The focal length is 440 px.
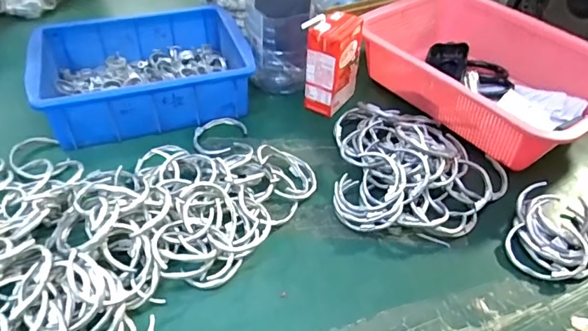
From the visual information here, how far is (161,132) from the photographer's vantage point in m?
0.521

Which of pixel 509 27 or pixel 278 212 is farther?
pixel 509 27

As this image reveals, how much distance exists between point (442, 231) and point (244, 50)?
1.007 feet

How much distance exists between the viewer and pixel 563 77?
1.920 feet

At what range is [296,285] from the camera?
0.386 metres

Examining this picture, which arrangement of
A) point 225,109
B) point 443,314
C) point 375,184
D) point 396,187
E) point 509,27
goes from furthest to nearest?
point 509,27
point 225,109
point 375,184
point 396,187
point 443,314

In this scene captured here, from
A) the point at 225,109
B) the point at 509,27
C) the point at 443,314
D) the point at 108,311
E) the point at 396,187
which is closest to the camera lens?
the point at 108,311

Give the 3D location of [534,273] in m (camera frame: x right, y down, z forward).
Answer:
(0.216, 0.097, 0.397)

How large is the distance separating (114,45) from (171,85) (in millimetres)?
162

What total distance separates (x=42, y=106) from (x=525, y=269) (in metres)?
0.495

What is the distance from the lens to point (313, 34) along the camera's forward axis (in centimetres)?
49.6

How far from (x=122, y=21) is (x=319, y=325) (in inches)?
17.98

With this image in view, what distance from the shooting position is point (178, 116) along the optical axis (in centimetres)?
51.4

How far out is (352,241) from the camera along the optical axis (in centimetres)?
42.3

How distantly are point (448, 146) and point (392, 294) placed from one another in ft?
0.613

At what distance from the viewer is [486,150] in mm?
511

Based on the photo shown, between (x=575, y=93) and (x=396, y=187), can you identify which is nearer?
(x=396, y=187)

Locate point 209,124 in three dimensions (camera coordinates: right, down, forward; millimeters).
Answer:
(-101, -49, 528)

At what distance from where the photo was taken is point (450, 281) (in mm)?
399

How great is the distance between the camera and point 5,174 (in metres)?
0.453

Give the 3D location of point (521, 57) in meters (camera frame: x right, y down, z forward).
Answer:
(0.318, -0.151, 0.620)

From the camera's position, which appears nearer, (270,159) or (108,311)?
(108,311)
